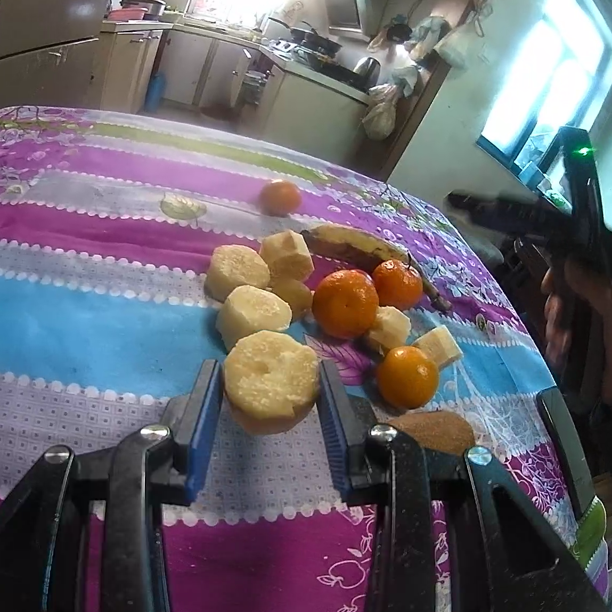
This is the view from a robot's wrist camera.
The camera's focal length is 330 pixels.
If the robot picked up the pale yellow peeled fruit chunk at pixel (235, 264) and carried it over to the pale peeled fruit slice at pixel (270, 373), would it move up or down in the image?
1) up
2) down
2) down
Suppose the pale yellow peeled fruit chunk doesn't move. Would the pale peeled fruit slice have to travel farther from the camera or closer to the camera to reach it?
1) closer
2) farther
2) farther
Is the pale peeled fruit slice too wide to go between the gripper's fingers at their full opening of 3 in?
1) No
2) Yes
1) No
